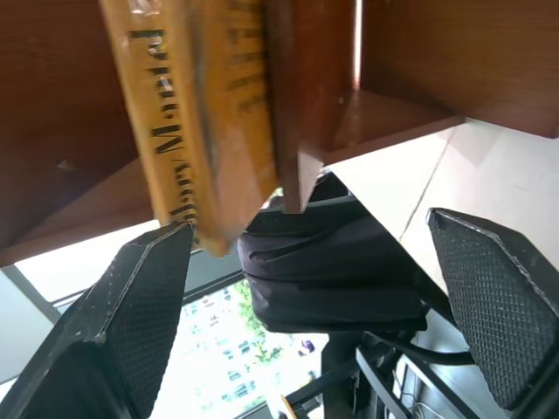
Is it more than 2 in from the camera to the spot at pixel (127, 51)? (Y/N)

Y

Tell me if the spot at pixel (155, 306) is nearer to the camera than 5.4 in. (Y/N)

Y

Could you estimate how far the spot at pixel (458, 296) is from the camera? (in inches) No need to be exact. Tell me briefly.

Somewhere near 3 in.

